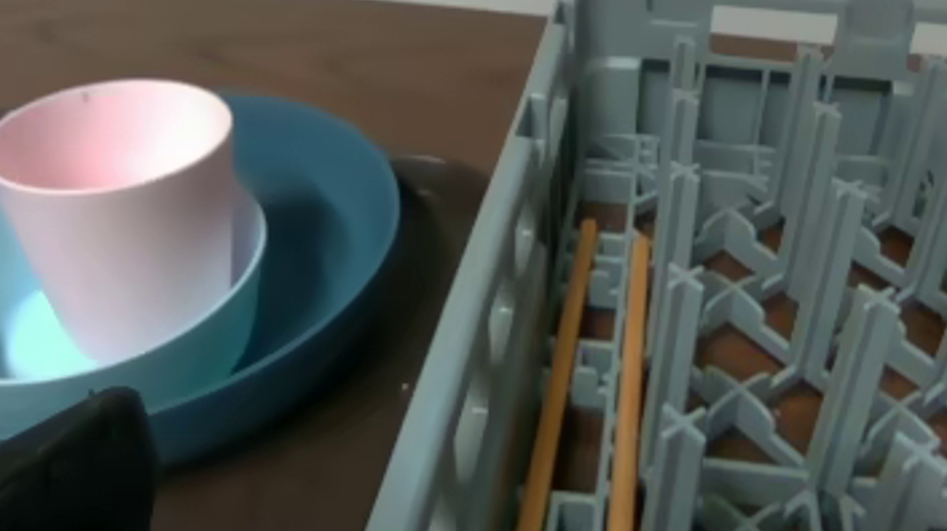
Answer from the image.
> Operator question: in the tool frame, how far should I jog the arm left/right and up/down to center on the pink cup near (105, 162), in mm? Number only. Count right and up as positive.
-168, -64
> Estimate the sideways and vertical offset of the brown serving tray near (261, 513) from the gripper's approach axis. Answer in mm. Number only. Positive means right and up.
-95, -144
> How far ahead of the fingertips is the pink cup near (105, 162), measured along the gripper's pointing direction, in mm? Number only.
210
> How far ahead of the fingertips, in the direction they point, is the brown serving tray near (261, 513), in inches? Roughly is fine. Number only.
5
